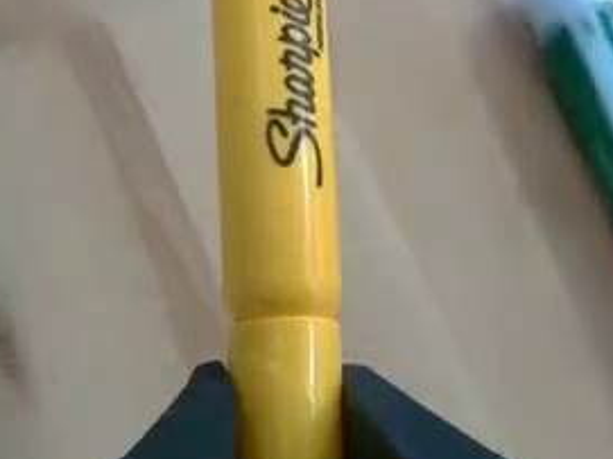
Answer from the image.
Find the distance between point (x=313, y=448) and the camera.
~3.8 inches

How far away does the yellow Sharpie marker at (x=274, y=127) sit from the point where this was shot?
~4.1 inches

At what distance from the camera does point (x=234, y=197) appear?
~4.1 inches

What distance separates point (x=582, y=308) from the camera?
~6.8 inches

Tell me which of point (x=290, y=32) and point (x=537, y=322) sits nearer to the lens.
point (x=290, y=32)

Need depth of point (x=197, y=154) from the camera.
~6.8 inches

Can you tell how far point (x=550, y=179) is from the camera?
~7.2 inches

